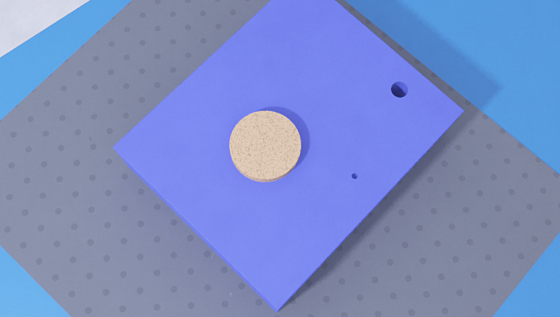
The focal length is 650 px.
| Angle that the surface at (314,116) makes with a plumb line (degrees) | 90 |
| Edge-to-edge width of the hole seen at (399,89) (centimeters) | 1.2 |
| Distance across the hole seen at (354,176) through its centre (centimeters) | 0.4 |
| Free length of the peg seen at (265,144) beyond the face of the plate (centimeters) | 0.9 |
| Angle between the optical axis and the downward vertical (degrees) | 15 |
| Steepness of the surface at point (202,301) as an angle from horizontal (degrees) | 0 |
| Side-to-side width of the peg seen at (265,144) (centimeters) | 4.8 |
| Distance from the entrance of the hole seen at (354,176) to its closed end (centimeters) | 0.3 |
